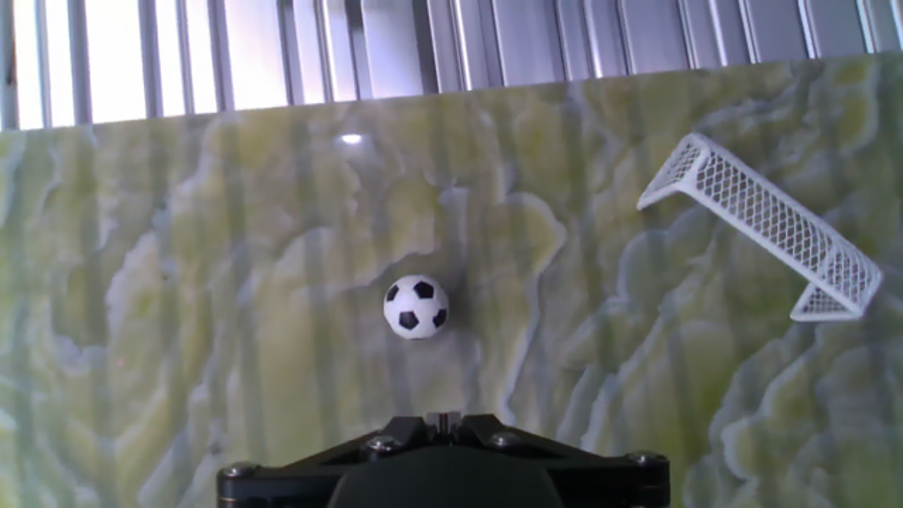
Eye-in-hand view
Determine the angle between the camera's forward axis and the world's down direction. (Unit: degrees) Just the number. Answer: 8
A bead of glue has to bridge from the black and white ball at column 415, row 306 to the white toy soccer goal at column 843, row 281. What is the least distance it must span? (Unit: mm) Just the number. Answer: 122
